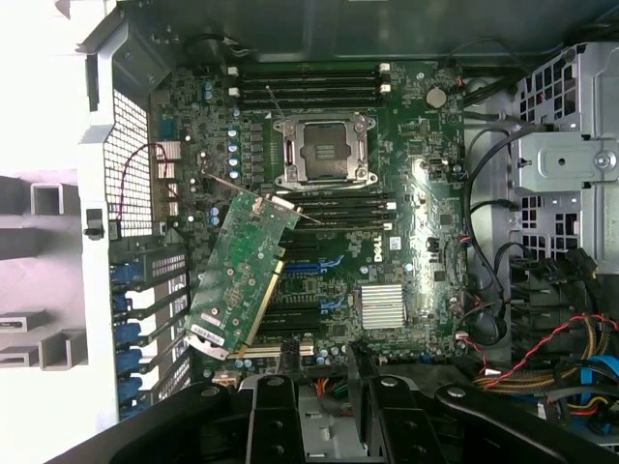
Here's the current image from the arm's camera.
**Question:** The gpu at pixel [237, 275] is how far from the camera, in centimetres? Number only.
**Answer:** 35.8

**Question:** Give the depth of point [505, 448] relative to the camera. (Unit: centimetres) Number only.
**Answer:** 8.4

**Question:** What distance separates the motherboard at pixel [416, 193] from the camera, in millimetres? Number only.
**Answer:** 389

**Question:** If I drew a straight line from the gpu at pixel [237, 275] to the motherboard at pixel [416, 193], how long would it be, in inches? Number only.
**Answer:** 7.7

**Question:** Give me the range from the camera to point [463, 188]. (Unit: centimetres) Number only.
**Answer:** 39.0

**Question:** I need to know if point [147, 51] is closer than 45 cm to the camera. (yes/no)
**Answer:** yes

